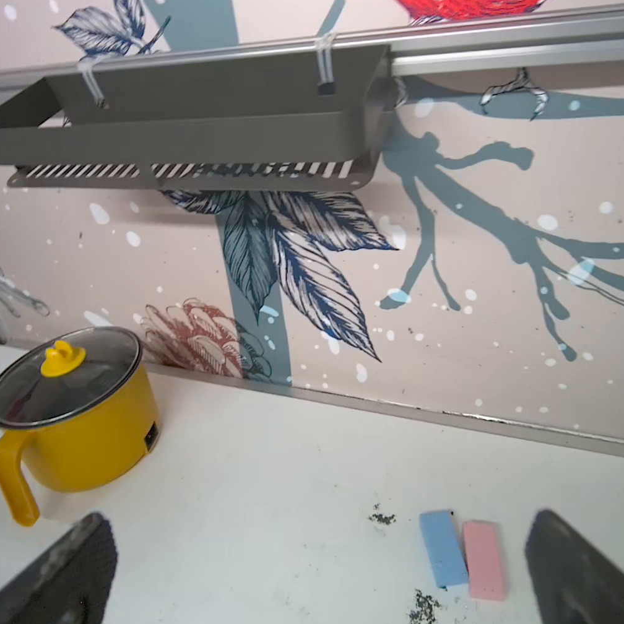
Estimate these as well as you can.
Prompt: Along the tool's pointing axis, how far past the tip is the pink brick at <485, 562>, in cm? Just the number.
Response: 18.5

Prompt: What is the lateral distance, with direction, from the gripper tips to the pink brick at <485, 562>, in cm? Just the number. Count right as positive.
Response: 15.3

